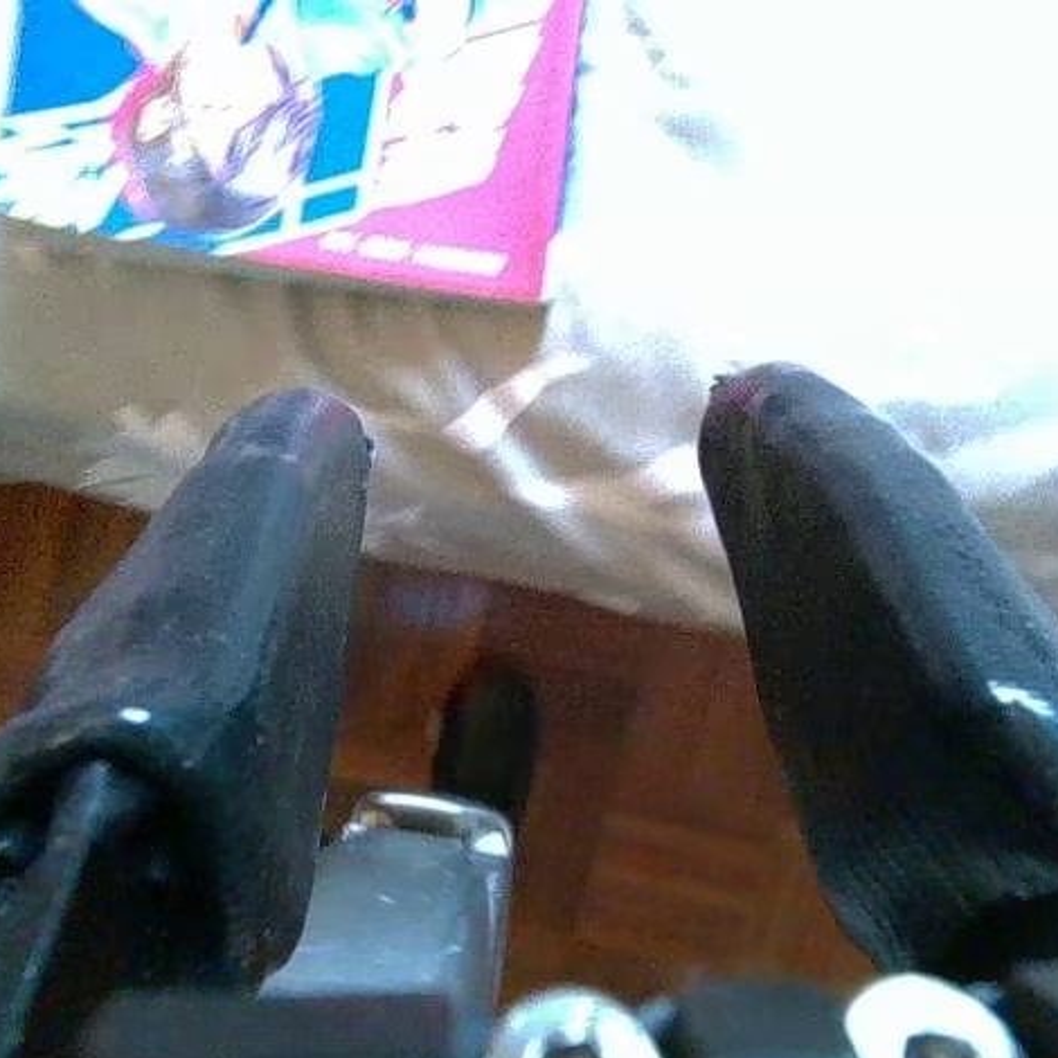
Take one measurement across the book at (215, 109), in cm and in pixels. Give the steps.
Actual size ≈ 16.7 cm
Endpoints: (10, 84), (566, 154)
Size in pixels = √((566 − 10)² + (154 − 84)²) = 560 px
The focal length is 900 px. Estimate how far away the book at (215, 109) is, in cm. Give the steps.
Distance = focal length × actual size ÷ size in pixels = 900 × 16.7 ÷ 560 = 26.8 cm
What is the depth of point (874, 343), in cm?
27.1
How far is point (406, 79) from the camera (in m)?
0.26
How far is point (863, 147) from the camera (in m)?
0.26
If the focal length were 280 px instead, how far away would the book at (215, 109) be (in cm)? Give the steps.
Distance = focal length × actual size ÷ size in pixels = 280 × 16.7 ÷ 560 = 8.3 cm
